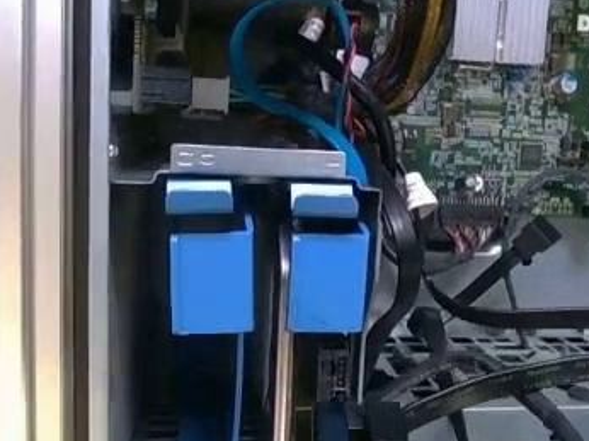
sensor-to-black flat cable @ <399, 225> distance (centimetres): 21
